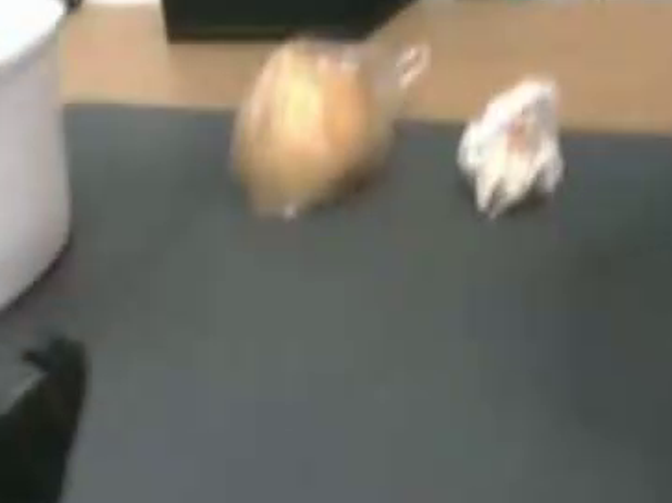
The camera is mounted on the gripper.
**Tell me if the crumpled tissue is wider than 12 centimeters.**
no

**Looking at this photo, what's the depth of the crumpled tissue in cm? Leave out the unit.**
45.4

